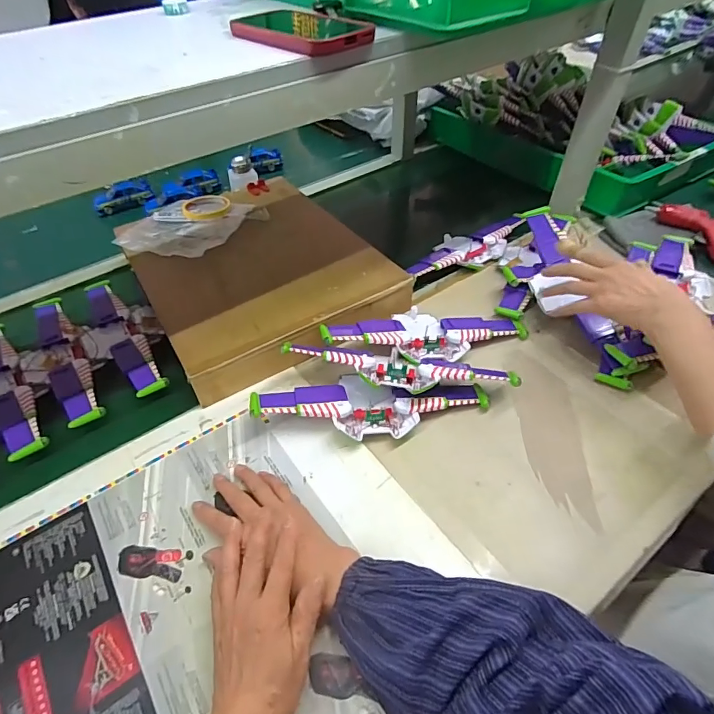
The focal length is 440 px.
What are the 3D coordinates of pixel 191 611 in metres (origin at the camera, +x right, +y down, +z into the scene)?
(-0.158, 0.241, 0.410)

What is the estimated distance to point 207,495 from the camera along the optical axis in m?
0.487

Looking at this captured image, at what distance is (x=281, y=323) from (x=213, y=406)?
144mm

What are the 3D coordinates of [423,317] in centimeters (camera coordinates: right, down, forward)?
(9.8, -6.0, 67.1)

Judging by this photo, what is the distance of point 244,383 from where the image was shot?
22.84 inches

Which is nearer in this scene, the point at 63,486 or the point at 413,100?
the point at 63,486

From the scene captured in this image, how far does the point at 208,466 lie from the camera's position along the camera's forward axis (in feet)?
1.682

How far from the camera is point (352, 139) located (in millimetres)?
1189

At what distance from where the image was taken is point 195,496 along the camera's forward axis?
19.13 inches

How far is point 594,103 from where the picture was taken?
27.18 inches

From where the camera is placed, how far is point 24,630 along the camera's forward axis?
1.289 ft

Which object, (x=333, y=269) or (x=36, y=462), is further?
(x=333, y=269)

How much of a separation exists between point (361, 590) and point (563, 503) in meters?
0.247

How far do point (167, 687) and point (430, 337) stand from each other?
1.546 feet

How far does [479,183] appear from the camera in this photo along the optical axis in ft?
3.734

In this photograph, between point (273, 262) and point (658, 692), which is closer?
point (658, 692)

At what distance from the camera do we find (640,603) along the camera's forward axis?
0.622 metres

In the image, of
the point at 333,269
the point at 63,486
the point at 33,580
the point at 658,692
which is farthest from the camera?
the point at 333,269

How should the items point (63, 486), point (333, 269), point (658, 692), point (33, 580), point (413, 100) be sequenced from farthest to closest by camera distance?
1. point (413, 100)
2. point (333, 269)
3. point (63, 486)
4. point (33, 580)
5. point (658, 692)

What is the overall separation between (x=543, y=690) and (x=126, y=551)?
0.389 meters

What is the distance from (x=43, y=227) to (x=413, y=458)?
2.924 ft

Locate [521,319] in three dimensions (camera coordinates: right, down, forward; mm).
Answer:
(236, -55, 656)

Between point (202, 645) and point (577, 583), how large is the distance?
35.3cm
